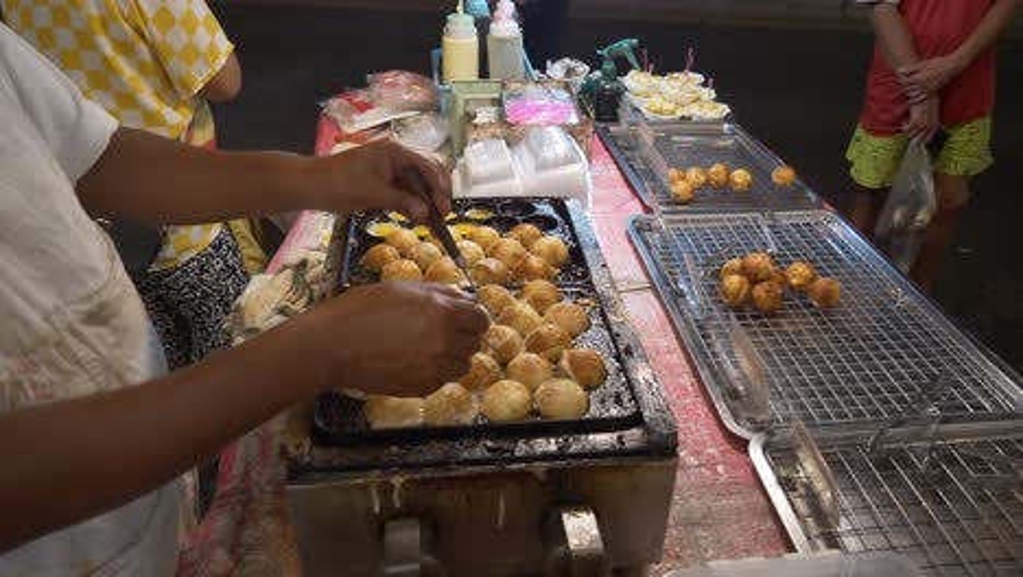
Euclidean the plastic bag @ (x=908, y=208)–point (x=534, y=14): 1.356 m.
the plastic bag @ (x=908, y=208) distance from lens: 2.106 m.
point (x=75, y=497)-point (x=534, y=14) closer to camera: Point (x=75, y=497).
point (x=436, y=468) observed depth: 1.074 m.
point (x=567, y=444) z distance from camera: 1.099 m.
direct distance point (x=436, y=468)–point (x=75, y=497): 0.394 m.
